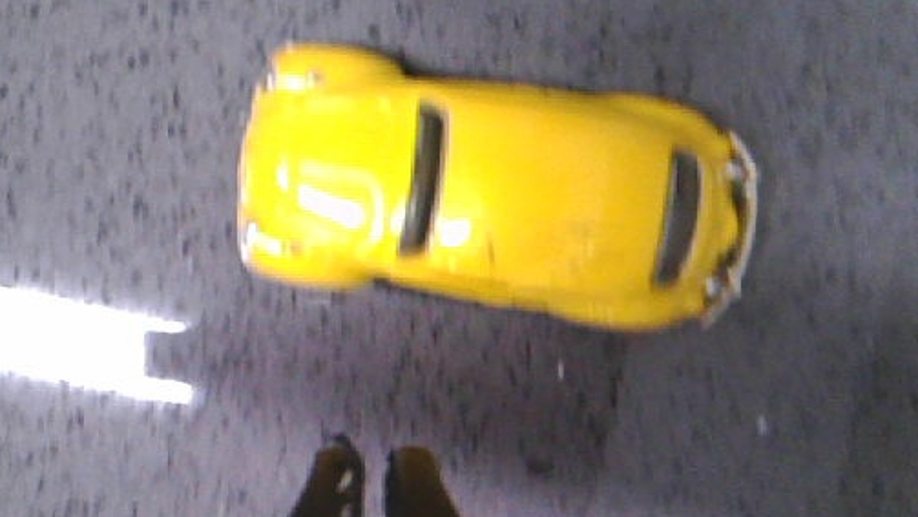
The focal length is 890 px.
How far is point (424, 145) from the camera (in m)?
0.173
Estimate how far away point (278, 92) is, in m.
0.186
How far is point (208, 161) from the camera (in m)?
0.205
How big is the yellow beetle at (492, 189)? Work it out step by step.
Actual span ~ 11.1 cm
Edges: (241, 154), (752, 227)
Span in pixels = sqrt((752 - 241)**2 + (227 - 154)**2) = 516 px
